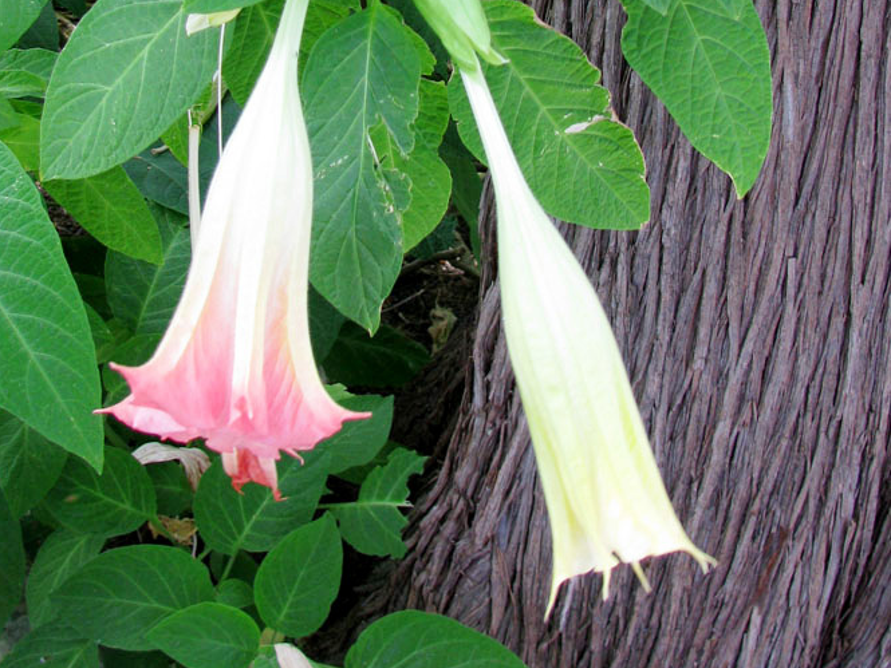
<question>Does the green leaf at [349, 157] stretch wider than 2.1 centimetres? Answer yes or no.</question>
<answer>Yes.</answer>
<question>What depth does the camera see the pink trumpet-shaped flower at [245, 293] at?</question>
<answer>60.1 centimetres.</answer>
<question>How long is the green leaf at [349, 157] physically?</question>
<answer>13.2 centimetres.</answer>
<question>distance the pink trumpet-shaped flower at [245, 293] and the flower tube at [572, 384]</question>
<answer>12.0 centimetres.</answer>
